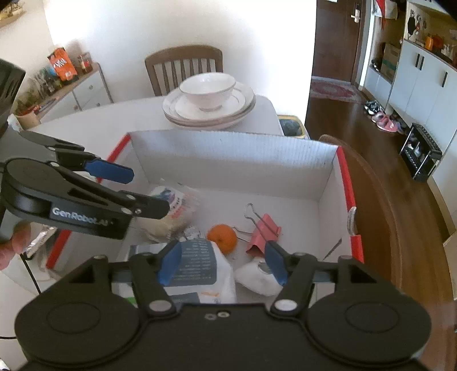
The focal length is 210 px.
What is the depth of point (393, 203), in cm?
113.1
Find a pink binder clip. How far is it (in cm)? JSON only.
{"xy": [264, 233], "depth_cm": 24.7}
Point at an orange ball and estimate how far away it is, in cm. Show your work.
Location: (223, 238)
Endpoints: (212, 227), (235, 248)
Apparent size = √((235 - 212)² + (248 - 227)²) = 31 px
Actual size ≈ 3.7 cm
Distance = focal length × actual size / apparent size = 210 × 3.7 / 31 = 25.1 cm
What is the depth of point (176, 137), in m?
0.260
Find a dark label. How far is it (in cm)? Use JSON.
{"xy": [200, 267], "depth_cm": 20.4}
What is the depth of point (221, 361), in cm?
3.7
